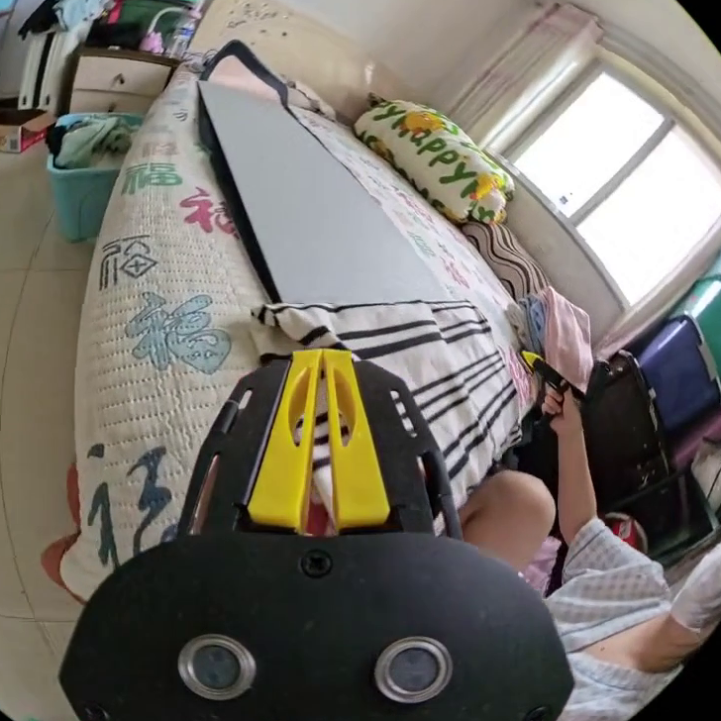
the spot at (x=551, y=220) z-depth	145.9 cm.
depth to the spot at (x=117, y=467)	13.1 cm.
more distant of the spot at (x=509, y=548) / the spot at (x=191, y=208)	The spot at (x=509, y=548).
less depth (the spot at (x=256, y=207) vs the spot at (x=296, y=504))	The spot at (x=296, y=504).
the spot at (x=107, y=243) camera range	20.1 cm.
the spot at (x=551, y=220) / the spot at (x=107, y=243) distance	214.3 cm.
